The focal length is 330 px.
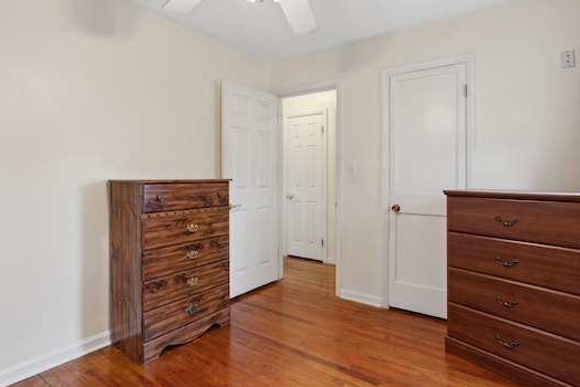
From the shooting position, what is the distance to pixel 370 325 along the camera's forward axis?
8.19 ft

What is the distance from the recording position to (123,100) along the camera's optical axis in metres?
2.33

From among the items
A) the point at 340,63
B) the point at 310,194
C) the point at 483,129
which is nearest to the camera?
the point at 483,129

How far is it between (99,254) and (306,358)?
151 cm

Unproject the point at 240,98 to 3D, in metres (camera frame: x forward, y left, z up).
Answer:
(3.07, 0.46, 0.89)

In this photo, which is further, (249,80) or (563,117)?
(249,80)

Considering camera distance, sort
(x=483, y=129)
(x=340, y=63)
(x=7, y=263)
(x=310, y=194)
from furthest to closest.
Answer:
1. (x=310, y=194)
2. (x=340, y=63)
3. (x=483, y=129)
4. (x=7, y=263)

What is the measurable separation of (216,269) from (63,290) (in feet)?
3.05

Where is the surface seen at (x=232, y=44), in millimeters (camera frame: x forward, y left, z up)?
(3054, 530, 1394)

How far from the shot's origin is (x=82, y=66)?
6.94ft

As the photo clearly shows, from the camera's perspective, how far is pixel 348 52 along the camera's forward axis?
2.95m

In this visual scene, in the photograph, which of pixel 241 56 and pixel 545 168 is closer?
pixel 545 168

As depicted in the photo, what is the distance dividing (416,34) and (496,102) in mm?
836

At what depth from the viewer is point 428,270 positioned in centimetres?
261

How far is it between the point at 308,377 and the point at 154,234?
1226mm

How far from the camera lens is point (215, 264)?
245cm

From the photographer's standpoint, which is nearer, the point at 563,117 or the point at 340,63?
the point at 563,117

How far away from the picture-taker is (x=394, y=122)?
8.94 feet

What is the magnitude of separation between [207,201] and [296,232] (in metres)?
2.42

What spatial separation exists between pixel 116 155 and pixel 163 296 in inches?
40.0

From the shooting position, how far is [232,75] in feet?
10.3

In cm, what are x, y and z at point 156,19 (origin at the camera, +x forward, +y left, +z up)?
(249, 101, 133)

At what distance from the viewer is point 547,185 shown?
2.12 m
